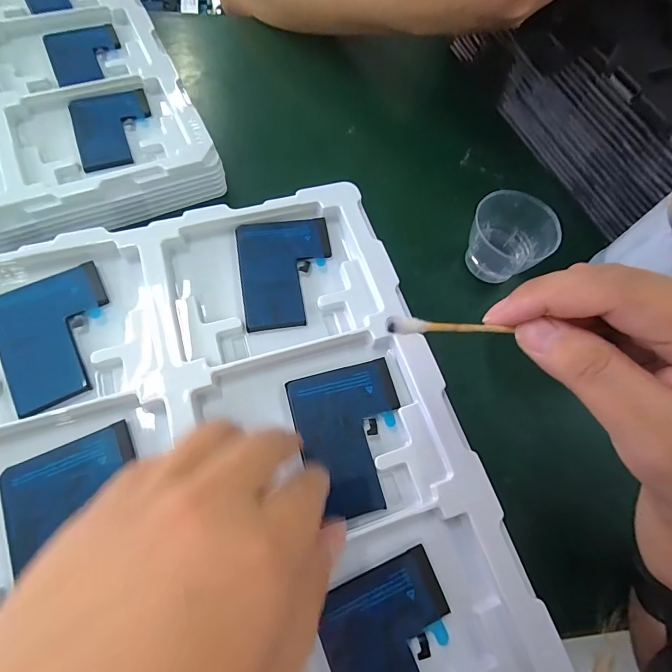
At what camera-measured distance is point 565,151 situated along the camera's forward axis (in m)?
0.372

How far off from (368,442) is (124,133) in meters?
0.306

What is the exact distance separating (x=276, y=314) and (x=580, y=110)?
32.6 centimetres

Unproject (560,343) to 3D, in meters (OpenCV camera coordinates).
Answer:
(0.083, 0.003, 0.147)

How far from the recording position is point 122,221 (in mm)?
315

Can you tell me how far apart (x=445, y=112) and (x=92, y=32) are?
0.355 metres

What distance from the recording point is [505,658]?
0.180m

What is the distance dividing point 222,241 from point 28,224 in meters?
0.146

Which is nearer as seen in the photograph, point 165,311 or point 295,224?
point 165,311

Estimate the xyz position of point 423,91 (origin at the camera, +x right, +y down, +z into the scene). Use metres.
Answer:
(0.099, -0.277, 0.454)

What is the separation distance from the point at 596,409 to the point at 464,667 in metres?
0.135

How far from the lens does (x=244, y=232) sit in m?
0.263

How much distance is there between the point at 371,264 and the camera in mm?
254

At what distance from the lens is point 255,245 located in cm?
25.8

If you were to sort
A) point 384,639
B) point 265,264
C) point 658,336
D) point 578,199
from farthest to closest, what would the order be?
point 578,199
point 265,264
point 384,639
point 658,336

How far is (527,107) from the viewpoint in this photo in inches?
15.23

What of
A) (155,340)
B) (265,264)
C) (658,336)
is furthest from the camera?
(265,264)

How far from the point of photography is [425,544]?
0.202 m

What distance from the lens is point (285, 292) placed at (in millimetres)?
247

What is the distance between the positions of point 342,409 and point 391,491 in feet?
0.164

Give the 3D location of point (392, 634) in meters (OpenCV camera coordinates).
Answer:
(0.026, 0.135, 0.180)

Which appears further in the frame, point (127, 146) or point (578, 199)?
point (578, 199)

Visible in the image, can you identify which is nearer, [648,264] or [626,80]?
[648,264]
